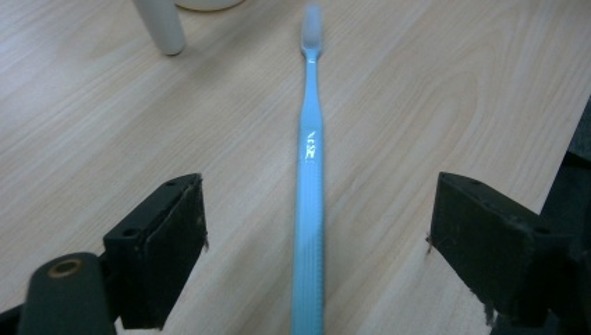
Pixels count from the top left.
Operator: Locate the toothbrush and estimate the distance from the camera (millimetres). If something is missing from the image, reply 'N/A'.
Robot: (308, 182), 138 millimetres
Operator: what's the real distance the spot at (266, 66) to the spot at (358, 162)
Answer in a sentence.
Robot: The real-world distance between the spot at (266, 66) and the spot at (358, 162) is approximately 77 millimetres.
